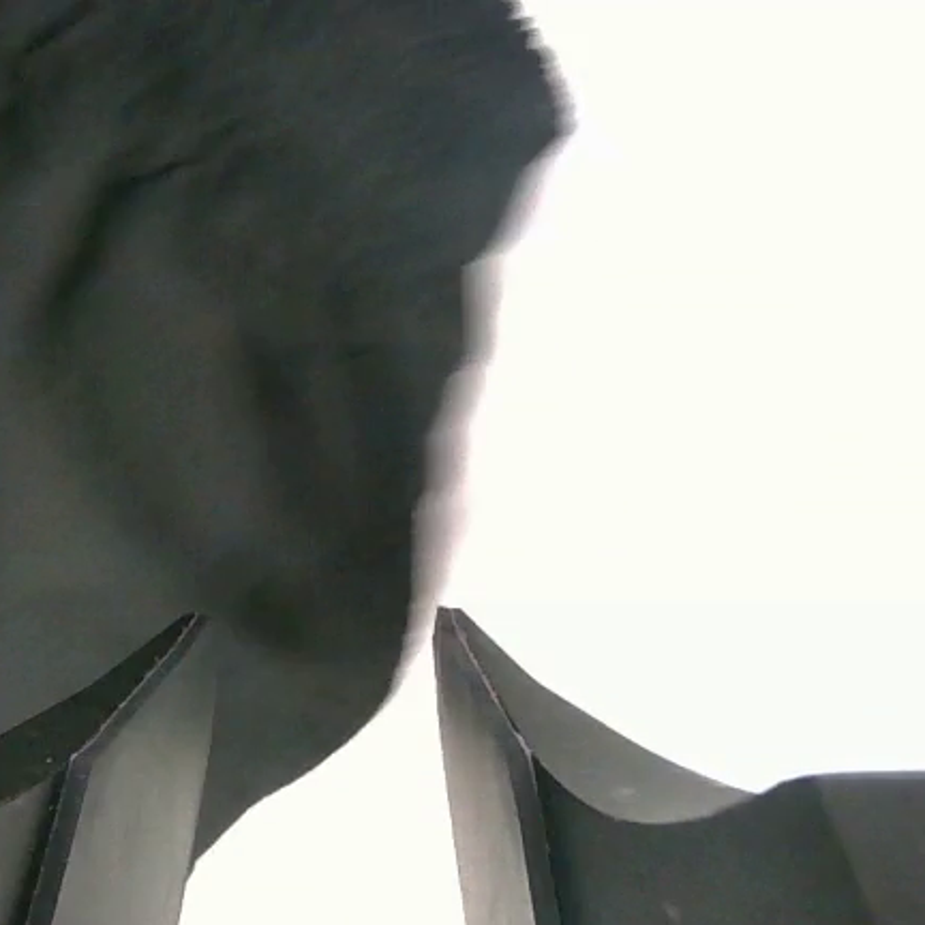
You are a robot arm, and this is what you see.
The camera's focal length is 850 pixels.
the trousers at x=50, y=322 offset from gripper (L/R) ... 5.7 centimetres to the left.
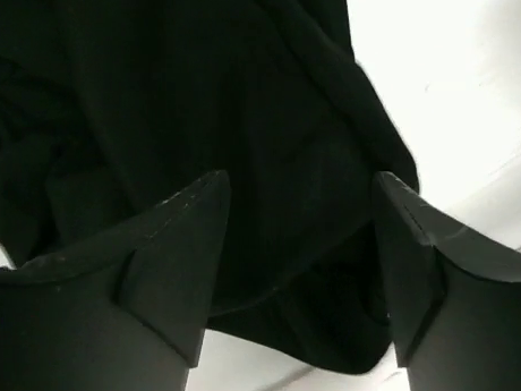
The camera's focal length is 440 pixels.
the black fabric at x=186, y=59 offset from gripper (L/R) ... 5.0 centimetres to the left.
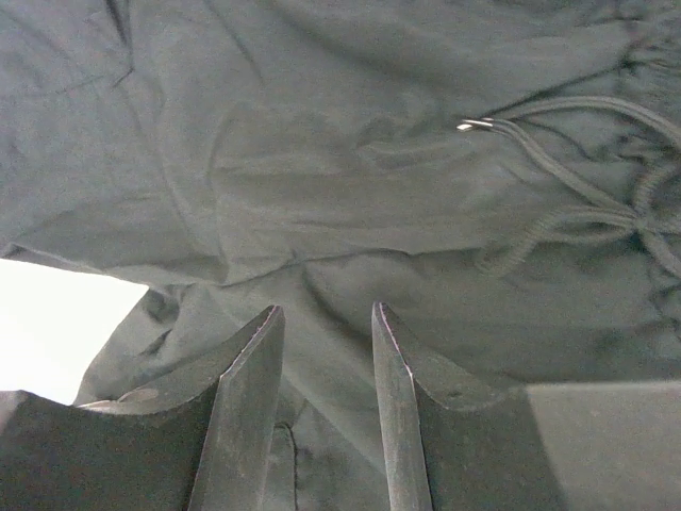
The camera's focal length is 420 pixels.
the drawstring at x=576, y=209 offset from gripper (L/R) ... 8.7 centimetres to the right.
